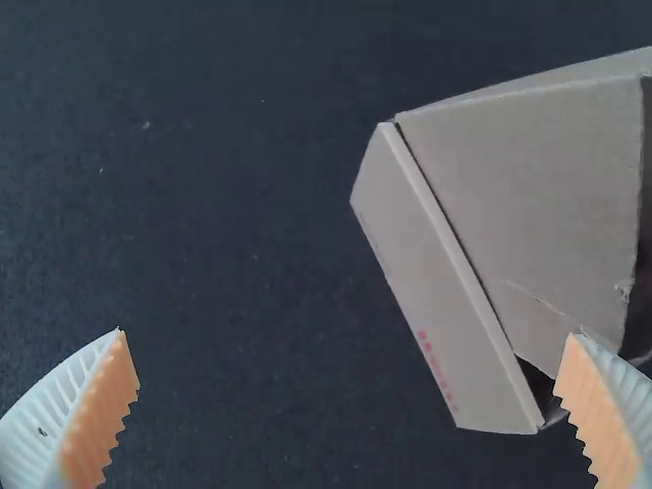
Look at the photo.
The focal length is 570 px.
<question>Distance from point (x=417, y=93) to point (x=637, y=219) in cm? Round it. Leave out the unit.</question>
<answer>23</answer>
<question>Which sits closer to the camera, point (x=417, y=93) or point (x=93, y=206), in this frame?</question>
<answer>point (x=93, y=206)</answer>
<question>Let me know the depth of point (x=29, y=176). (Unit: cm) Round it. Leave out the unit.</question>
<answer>27</answer>
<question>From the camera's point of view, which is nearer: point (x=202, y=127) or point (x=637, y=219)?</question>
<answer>point (x=637, y=219)</answer>
